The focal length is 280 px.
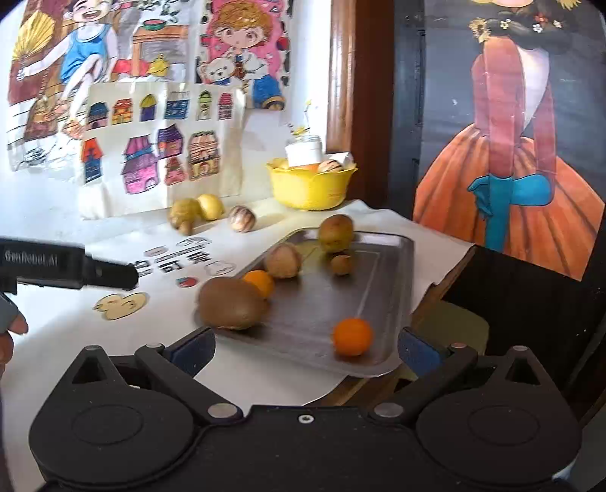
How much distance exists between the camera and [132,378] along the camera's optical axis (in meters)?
0.070

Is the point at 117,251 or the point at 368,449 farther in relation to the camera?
the point at 117,251

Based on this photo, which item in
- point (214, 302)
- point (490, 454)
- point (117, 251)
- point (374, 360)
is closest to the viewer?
point (490, 454)

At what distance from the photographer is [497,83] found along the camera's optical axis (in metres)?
0.514

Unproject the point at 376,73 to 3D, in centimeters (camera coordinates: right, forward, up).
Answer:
(19.4, 63.9, 51.8)

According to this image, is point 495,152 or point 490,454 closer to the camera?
point 490,454

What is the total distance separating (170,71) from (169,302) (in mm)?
445

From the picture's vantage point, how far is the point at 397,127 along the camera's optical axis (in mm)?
757

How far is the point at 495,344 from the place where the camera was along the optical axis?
748 mm

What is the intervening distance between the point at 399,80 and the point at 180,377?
901 millimetres

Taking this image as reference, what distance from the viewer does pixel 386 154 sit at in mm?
801

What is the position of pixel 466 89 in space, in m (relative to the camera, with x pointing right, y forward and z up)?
(0.441, 0.579, 0.472)

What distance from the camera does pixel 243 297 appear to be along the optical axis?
0.795ft

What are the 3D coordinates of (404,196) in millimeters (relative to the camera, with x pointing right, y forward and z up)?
(306, 830, 199)

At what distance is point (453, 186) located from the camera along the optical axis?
71.4cm

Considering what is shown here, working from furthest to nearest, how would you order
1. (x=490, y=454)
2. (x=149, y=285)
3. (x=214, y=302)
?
(x=149, y=285) > (x=214, y=302) > (x=490, y=454)

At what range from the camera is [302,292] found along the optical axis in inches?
12.77

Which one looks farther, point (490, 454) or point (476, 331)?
point (476, 331)

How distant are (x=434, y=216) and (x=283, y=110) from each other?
1.732 ft

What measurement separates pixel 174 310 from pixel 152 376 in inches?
9.37

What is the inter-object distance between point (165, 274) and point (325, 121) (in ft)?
1.801

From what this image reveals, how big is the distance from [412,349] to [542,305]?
0.846 m

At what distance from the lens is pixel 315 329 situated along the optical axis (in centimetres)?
26.5
